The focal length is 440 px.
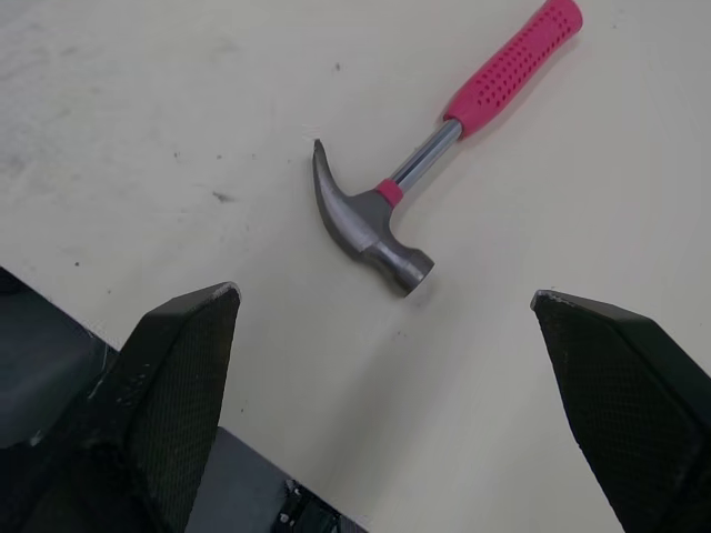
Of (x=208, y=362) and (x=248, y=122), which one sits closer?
(x=208, y=362)

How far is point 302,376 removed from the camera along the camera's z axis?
0.171m

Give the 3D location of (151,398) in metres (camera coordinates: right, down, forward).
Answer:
(-0.028, 0.018, 0.060)

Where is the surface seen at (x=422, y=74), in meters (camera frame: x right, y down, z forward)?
(0.032, -0.095, 0.212)

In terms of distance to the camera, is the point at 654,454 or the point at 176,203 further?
the point at 176,203

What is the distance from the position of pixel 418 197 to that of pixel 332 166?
0.041 metres

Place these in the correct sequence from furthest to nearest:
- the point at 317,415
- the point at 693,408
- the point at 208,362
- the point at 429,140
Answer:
the point at 429,140 > the point at 317,415 > the point at 208,362 > the point at 693,408

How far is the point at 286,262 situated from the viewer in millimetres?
182

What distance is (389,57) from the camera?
0.698 feet

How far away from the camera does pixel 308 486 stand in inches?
6.34

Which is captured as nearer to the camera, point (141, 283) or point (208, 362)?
point (208, 362)

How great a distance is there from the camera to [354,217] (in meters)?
0.173

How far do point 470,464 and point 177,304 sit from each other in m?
0.134

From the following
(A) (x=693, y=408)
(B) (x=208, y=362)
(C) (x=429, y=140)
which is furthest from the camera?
(C) (x=429, y=140)

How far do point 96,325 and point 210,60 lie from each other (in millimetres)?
129

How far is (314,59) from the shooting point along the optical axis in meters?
0.208

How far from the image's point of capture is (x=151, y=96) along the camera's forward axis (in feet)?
0.639

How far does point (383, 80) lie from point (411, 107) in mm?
19

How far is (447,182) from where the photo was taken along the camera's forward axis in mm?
198

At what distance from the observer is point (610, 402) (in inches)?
2.92

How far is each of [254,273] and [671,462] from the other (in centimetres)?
14.9

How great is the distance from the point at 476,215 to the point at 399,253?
48mm

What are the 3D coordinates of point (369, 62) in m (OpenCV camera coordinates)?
(0.006, -0.101, 0.211)
